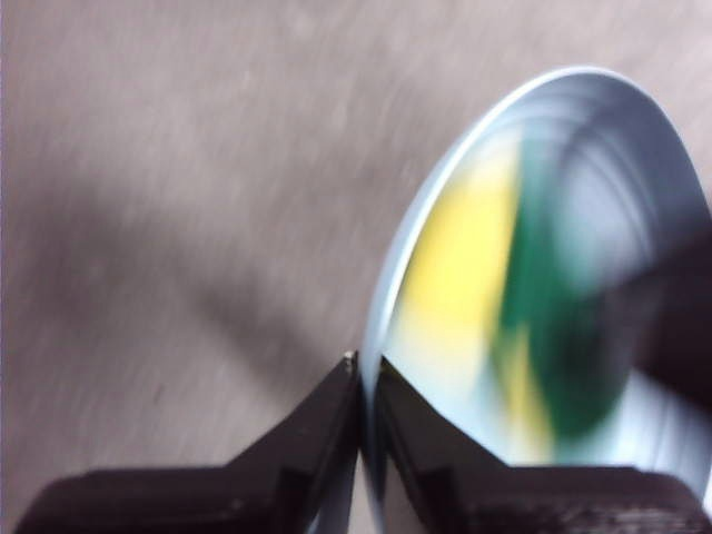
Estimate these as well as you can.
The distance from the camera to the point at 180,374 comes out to 0.288 m.
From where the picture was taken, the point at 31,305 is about 0.277 m away.
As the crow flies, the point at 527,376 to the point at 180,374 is 0.196 m.
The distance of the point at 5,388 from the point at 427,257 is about 0.238 m.
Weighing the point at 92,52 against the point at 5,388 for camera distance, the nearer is the point at 5,388.
